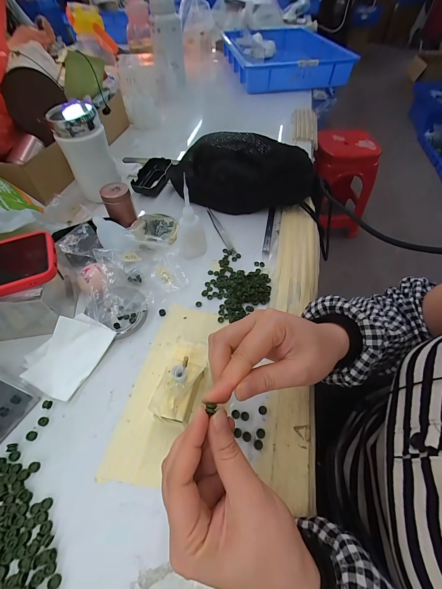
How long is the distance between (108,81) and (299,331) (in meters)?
0.741

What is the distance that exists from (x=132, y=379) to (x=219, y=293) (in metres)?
0.156

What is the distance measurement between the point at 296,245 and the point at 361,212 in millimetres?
1260

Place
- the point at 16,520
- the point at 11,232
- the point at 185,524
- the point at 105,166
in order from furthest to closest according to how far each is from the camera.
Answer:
1. the point at 105,166
2. the point at 11,232
3. the point at 16,520
4. the point at 185,524

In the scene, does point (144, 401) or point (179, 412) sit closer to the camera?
point (179, 412)

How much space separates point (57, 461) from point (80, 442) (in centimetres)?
2.4

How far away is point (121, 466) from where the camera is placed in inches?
9.67

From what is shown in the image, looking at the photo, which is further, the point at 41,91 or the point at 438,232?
the point at 438,232

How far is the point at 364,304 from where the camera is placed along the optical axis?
0.305 m

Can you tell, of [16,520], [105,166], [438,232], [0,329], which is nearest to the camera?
[16,520]

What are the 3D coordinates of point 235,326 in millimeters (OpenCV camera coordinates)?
(12, 27, 214)

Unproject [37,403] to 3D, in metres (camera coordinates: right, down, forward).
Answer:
(-0.196, 0.116, 0.275)

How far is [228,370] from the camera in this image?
0.191m

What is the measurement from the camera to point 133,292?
357 millimetres

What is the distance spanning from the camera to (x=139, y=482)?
23.9 cm

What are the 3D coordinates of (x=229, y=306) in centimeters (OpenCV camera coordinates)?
(1.2, 1.7, 34.6)

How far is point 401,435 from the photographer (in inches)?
8.47

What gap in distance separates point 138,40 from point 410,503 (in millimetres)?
1296

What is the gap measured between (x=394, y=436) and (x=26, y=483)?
33.2 cm

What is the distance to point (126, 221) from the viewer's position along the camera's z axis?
0.440 meters

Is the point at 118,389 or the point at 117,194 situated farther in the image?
the point at 117,194

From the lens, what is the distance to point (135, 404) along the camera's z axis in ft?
0.913

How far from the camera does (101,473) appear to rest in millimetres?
242
